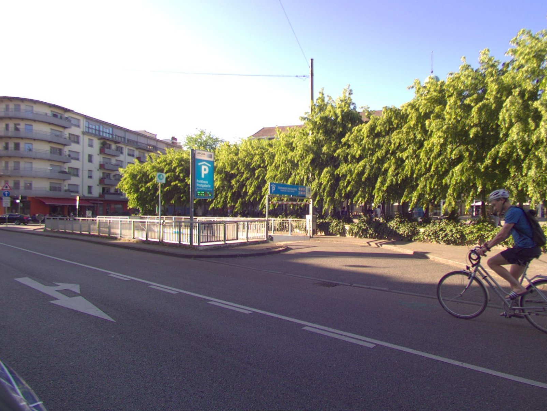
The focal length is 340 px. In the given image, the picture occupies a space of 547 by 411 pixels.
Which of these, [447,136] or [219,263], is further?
[447,136]

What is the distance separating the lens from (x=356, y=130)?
58.2 ft

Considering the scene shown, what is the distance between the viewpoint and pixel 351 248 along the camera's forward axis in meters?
14.3

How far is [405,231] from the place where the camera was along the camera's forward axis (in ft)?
52.7

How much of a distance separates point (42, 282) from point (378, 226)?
47.2 ft

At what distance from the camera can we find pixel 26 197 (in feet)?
169

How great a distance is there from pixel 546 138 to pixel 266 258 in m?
9.72

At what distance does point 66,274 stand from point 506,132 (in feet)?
47.7

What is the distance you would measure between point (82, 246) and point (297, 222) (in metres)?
13.6

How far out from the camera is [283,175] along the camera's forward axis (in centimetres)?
2326

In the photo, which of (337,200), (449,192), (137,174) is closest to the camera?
(449,192)

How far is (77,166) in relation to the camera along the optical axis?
6007cm

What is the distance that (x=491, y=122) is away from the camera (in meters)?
14.5

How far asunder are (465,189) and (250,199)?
55.1 ft

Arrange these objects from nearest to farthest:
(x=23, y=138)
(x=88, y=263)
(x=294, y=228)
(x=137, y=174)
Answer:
(x=88, y=263), (x=294, y=228), (x=137, y=174), (x=23, y=138)

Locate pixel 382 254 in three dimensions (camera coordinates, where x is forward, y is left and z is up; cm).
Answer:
(1234, -397, -173)

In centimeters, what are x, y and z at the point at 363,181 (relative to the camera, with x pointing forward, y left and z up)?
(1759, -467, 120)

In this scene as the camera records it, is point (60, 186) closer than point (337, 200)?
No

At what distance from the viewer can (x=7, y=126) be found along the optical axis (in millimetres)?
52734

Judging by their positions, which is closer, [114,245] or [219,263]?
[219,263]

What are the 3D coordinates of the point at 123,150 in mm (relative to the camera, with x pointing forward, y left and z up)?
(71064, 30937, 10961)

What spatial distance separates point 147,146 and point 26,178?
28434 mm

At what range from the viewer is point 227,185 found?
94.4 ft
